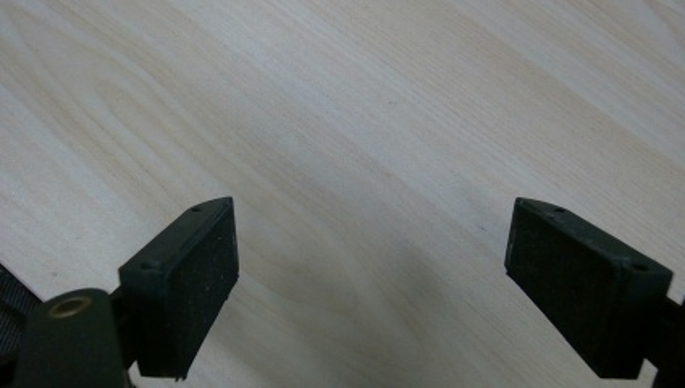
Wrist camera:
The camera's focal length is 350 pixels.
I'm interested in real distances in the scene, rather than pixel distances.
point-to-point distance the spot at <159, 198>–the spot at <375, 133>: 8.3 cm
measured depth of the spot at <509, 345>: 12.3 cm
measured depth of the spot at <214, 42>: 14.1 cm
the spot at <188, 59> camera depth: 13.8 cm
